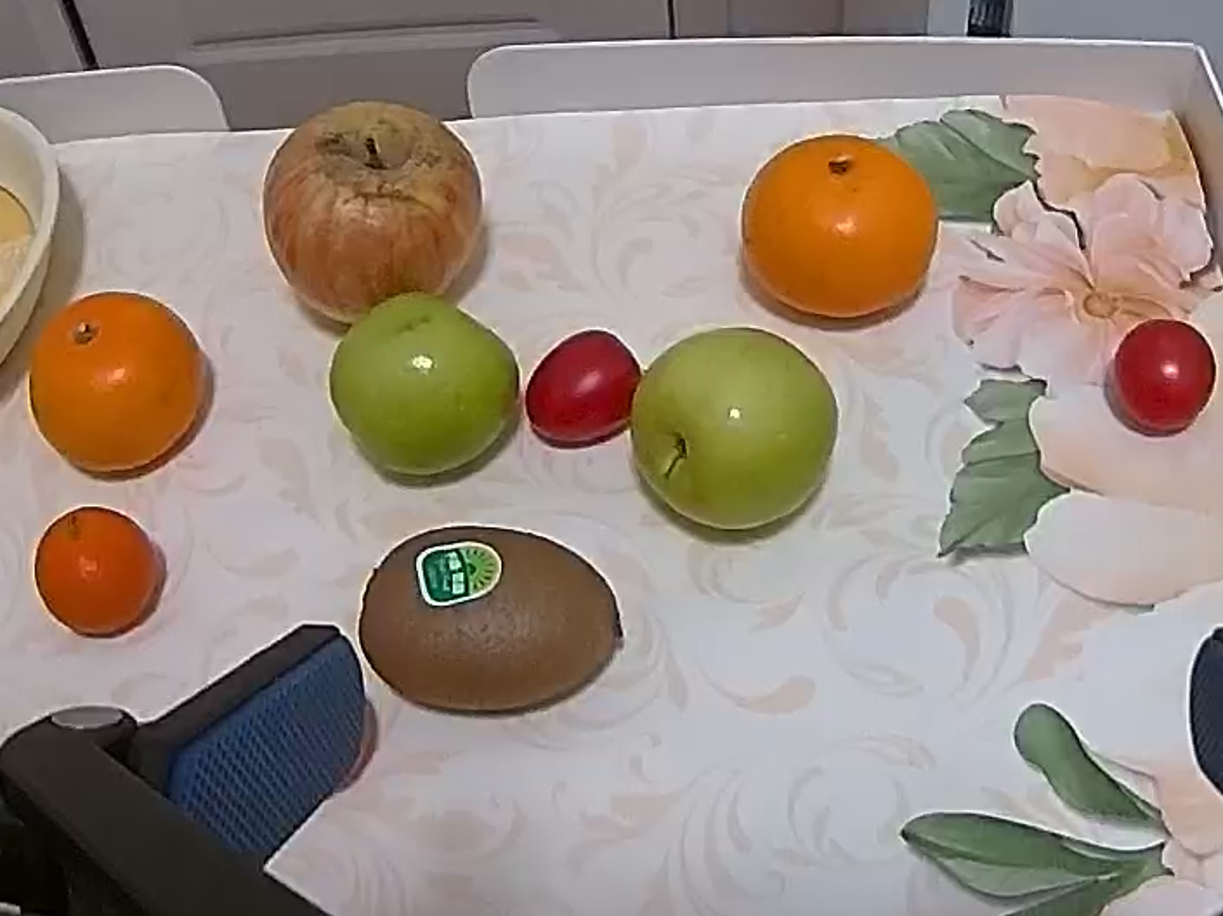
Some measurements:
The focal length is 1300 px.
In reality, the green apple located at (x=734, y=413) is 55 millimeters wide.
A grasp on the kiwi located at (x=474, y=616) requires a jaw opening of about 47 millimeters.
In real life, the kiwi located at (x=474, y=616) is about 67 millimeters long.
